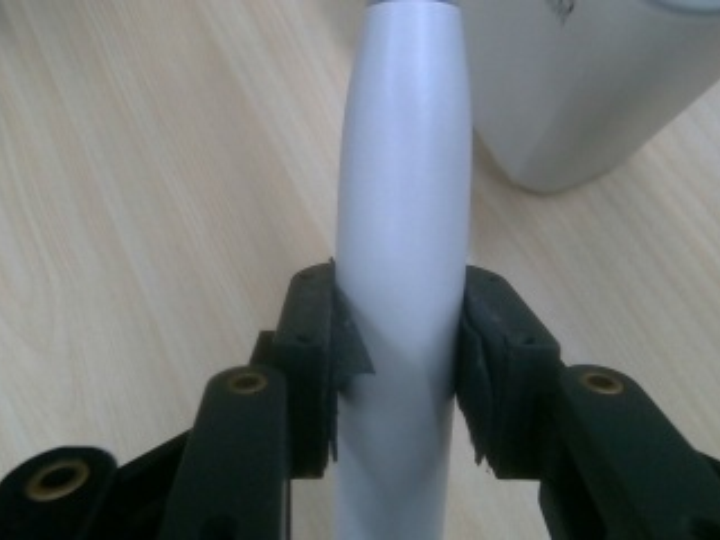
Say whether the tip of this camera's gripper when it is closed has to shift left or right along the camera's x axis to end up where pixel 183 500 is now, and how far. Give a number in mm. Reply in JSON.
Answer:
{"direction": "left", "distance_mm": 24}

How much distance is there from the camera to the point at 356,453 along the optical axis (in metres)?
0.093

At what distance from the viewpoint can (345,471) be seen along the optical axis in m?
0.096

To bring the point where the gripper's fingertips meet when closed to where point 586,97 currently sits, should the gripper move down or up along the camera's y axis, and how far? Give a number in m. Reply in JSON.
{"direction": "up", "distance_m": 0.059}

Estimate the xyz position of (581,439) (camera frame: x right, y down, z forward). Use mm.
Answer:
(27, 21, 61)

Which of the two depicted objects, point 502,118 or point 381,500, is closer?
point 381,500

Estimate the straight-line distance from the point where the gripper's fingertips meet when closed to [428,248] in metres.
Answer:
0.030

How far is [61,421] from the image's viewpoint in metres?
0.200

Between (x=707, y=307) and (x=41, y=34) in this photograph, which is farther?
(x=41, y=34)

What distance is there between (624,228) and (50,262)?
0.257 m

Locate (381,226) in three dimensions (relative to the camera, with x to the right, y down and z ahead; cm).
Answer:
(0.4, -0.8, 8.4)

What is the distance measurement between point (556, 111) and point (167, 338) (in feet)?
0.574

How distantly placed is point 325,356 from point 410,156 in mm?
36

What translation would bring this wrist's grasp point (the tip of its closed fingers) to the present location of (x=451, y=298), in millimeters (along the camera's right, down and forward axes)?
(10, -1, -24)

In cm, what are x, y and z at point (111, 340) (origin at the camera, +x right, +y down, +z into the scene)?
(-10.7, 3.1, 20.8)

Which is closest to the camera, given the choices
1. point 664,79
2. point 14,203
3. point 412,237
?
point 412,237

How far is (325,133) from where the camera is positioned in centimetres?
23.0

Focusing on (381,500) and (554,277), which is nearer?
(381,500)

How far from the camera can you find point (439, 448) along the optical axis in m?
0.094

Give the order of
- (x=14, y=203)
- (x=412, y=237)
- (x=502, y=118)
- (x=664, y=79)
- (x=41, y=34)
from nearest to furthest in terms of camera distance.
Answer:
(x=412, y=237)
(x=664, y=79)
(x=502, y=118)
(x=14, y=203)
(x=41, y=34)

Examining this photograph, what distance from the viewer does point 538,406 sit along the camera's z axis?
7.4 centimetres

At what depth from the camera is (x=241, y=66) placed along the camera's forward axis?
0.238 meters

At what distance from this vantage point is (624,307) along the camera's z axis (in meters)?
0.211

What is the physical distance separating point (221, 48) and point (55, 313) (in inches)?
5.83

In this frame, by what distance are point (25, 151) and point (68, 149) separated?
0.069 feet

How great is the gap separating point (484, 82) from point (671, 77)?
0.239ft

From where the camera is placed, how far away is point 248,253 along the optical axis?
21.6 centimetres
